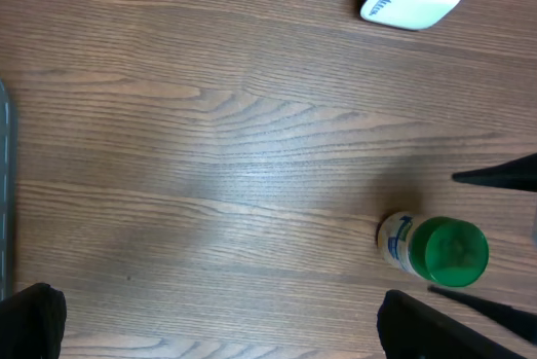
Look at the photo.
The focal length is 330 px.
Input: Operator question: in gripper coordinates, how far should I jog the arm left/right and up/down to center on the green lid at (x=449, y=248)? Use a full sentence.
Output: Aligning the claw with the green lid at (x=449, y=248) in the gripper's frame takes 8in right and 4in down.
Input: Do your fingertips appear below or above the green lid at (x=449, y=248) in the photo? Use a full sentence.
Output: In the photo, the fingertips are below the green lid at (x=449, y=248).
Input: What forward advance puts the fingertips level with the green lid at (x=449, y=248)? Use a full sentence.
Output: In the gripper's forward direction, the gap from the tips to the green lid at (x=449, y=248) measures 7in.
